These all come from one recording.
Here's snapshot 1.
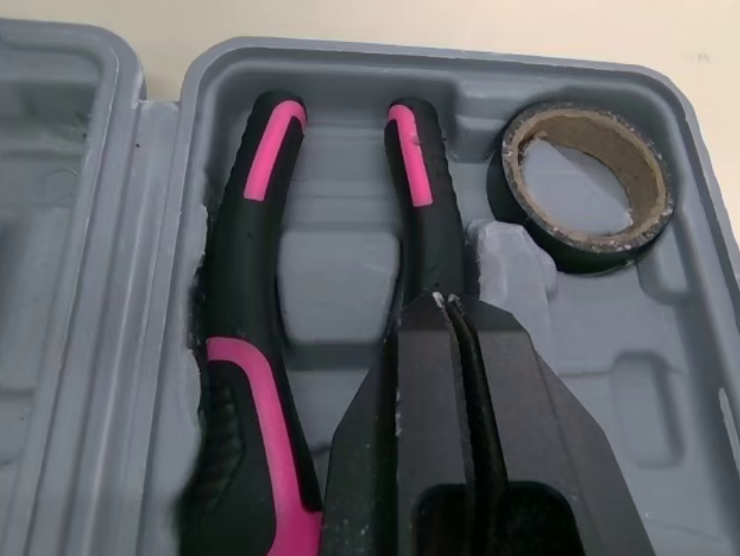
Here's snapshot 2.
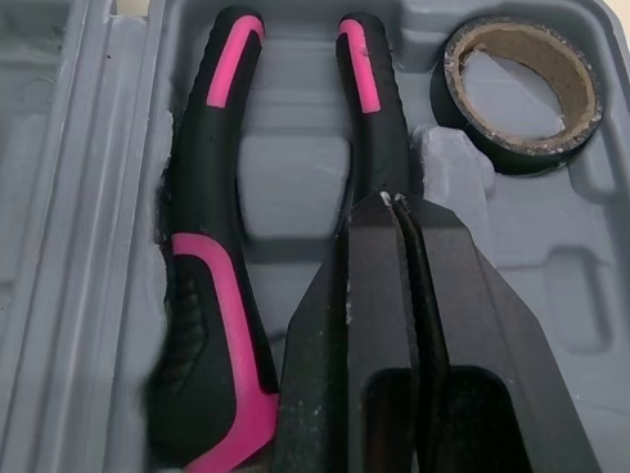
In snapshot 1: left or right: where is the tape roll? right
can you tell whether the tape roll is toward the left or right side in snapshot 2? right
